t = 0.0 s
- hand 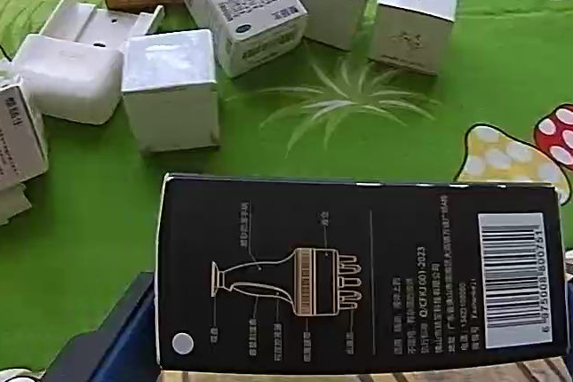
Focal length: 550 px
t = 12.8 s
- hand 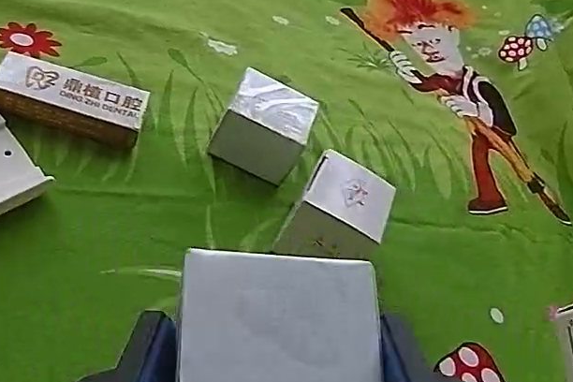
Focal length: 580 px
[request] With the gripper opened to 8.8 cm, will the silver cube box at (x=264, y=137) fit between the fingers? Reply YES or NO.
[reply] YES
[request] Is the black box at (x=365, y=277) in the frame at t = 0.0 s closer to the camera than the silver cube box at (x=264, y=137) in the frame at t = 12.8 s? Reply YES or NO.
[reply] YES
